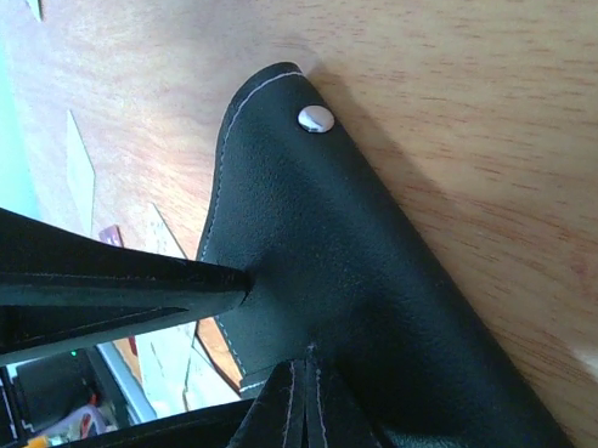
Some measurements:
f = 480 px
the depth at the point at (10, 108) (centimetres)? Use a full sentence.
The point at (10, 108) appears at a camera distance of 63.4 cm.

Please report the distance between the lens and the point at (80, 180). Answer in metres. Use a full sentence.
From the lens, the point at (80, 180) is about 0.334 m away.

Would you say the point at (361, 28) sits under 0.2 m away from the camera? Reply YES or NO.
YES.

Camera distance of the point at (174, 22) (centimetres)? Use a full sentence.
The point at (174, 22) sits 14.9 cm from the camera.

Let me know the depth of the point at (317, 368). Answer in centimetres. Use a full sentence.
From the lens, the point at (317, 368) is about 8.8 cm away.

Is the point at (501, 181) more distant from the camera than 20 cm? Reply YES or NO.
NO.

